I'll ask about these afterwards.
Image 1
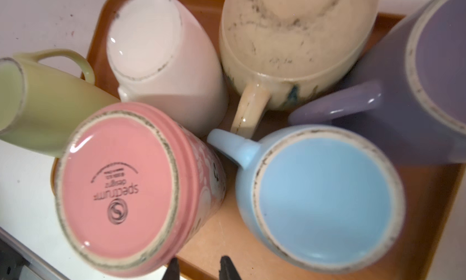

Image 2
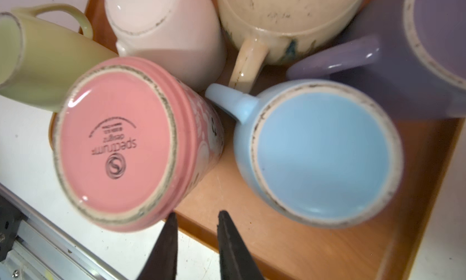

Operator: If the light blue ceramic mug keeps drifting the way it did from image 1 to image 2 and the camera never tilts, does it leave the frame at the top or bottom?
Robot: top
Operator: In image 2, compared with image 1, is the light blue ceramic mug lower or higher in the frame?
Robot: higher
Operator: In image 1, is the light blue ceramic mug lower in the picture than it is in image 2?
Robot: yes
